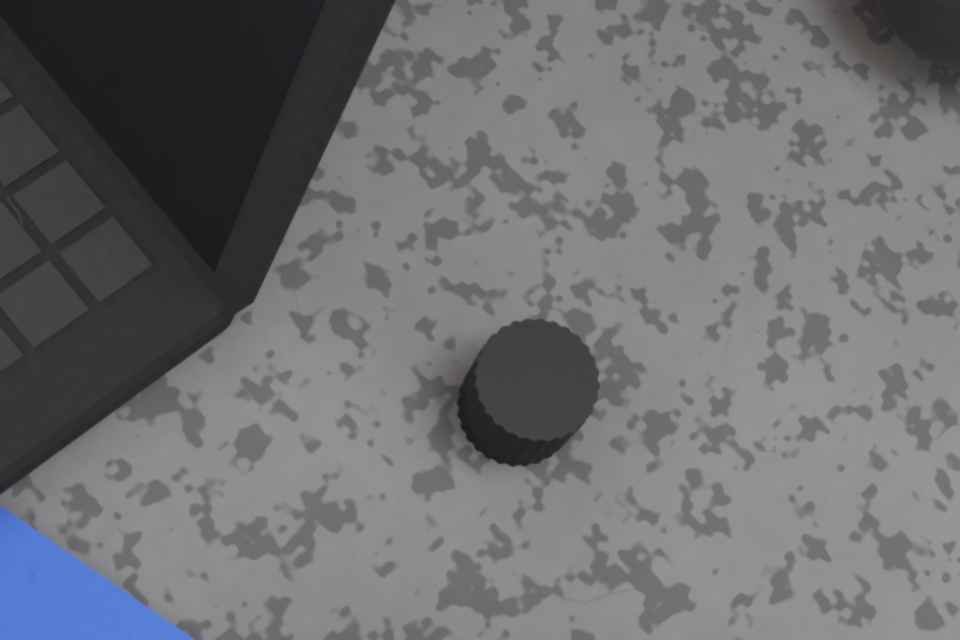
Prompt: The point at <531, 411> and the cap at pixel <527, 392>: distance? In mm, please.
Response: The distance is about 5 mm.

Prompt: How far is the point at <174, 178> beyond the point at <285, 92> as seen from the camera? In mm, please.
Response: 55 mm behind.

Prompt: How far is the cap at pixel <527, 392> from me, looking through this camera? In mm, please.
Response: That's 375 mm.

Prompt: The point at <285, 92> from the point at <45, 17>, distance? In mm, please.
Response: Approximately 92 mm.

